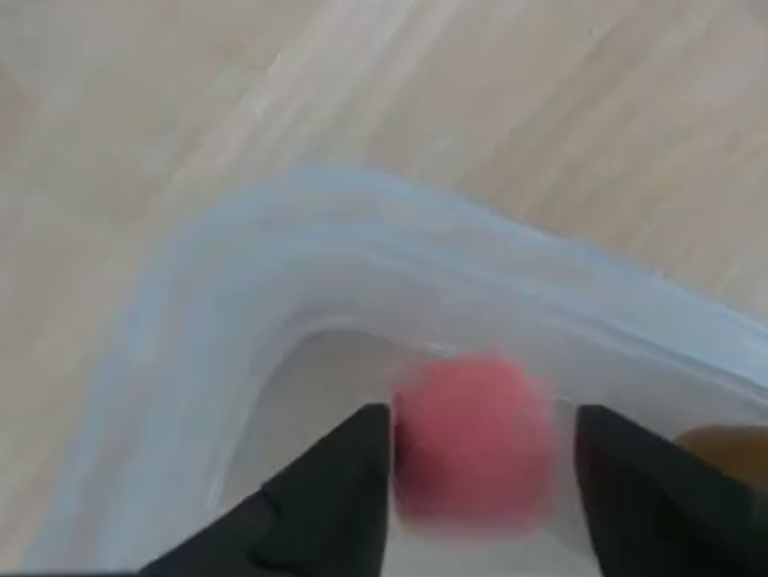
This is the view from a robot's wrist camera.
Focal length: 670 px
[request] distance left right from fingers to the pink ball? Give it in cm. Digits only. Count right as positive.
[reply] -0.3
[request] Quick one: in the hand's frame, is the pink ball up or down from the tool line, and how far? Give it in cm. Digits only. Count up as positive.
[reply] 0.7
